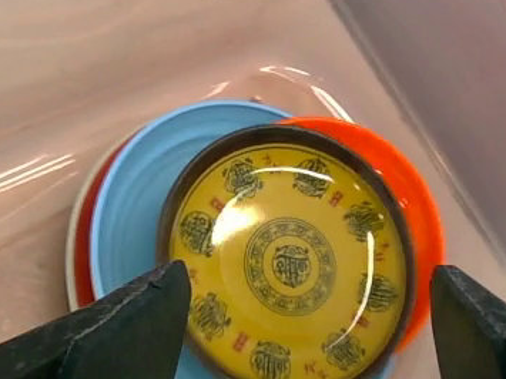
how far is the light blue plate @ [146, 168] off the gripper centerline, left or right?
left 9.2 centimetres
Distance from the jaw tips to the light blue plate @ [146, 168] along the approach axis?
12.5 centimetres
